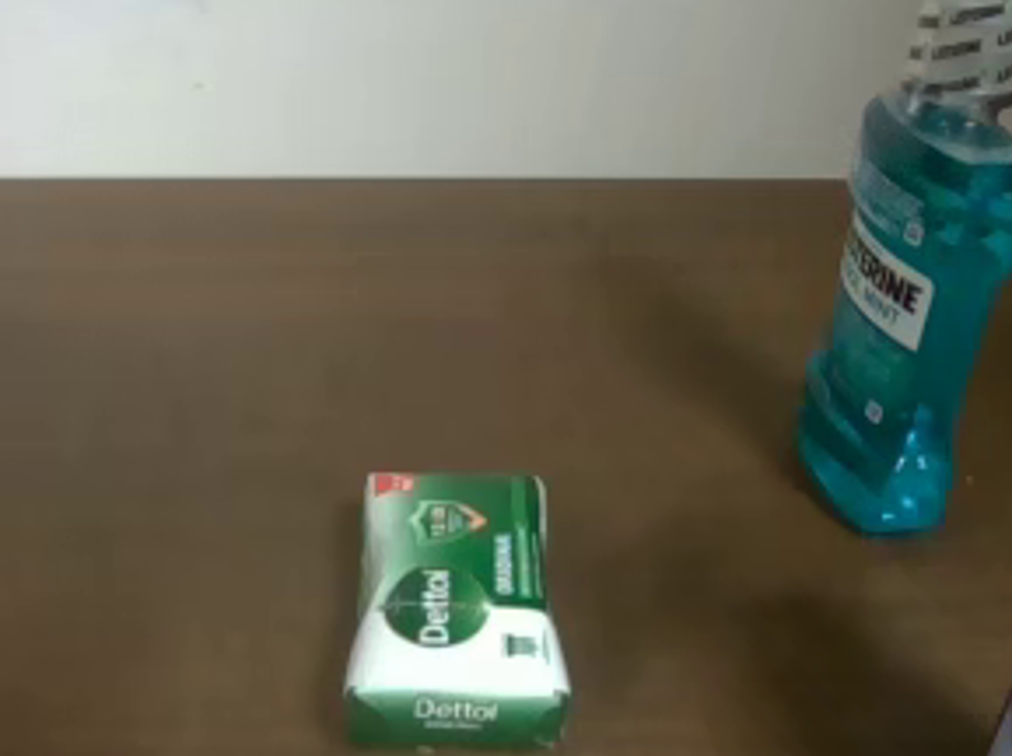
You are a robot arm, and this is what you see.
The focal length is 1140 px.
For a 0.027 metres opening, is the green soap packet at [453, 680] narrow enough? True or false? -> false
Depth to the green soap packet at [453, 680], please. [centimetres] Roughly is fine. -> 29 centimetres
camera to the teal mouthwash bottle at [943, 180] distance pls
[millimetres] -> 328 millimetres
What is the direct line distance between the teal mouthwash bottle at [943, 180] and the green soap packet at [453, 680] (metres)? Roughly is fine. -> 0.20 metres
